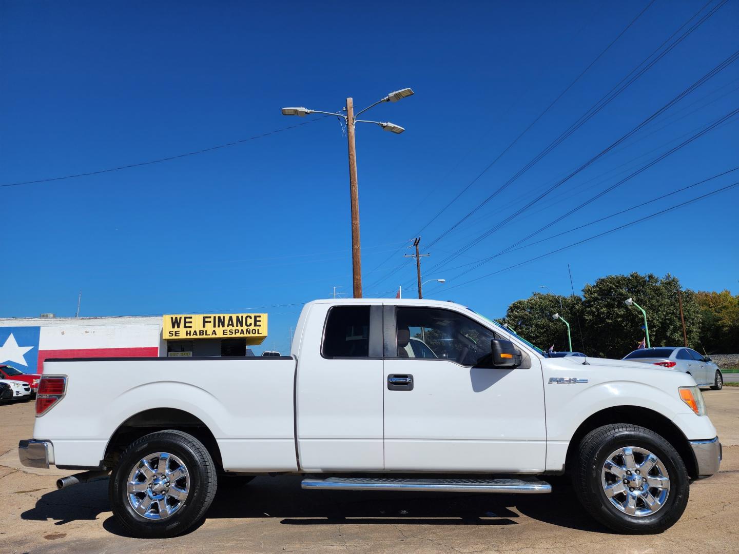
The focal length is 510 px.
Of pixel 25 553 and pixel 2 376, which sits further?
pixel 2 376

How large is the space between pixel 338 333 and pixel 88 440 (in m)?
2.41

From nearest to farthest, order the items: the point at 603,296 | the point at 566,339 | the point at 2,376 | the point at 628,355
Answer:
the point at 628,355 → the point at 2,376 → the point at 603,296 → the point at 566,339

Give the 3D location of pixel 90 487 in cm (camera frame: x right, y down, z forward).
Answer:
(-350, 263, 638)

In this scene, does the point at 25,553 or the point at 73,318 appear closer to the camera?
the point at 25,553

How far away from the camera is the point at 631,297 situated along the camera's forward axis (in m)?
48.9

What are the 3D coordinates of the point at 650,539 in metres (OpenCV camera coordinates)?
(2.29, 2.14, 4.15)

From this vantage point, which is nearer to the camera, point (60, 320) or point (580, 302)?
point (60, 320)

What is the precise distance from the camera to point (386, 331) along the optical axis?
4.71 meters

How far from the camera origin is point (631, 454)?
4.28 metres

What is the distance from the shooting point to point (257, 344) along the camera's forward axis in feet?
139

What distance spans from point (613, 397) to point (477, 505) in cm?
191

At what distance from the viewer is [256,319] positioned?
3838 centimetres

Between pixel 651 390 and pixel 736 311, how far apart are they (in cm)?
7085

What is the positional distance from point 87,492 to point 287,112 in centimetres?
958

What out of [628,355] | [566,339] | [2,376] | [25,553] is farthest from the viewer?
[566,339]

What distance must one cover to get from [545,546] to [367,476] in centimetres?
153

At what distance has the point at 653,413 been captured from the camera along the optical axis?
4.42m

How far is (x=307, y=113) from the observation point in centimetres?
1288

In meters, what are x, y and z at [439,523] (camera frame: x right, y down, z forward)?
(0.64, 2.26, 4.66)

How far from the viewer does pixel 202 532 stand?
4.56m

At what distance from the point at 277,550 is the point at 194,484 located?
941 millimetres

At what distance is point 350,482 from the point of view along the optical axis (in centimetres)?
433
